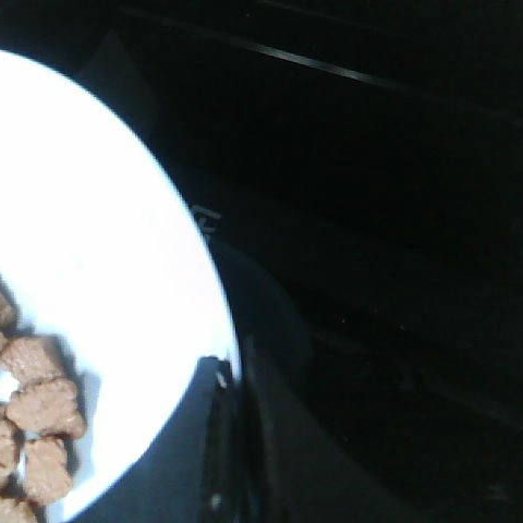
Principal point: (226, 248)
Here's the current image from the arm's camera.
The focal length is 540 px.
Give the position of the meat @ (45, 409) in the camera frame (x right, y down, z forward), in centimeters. [-4.9, 4.3, 14.6]
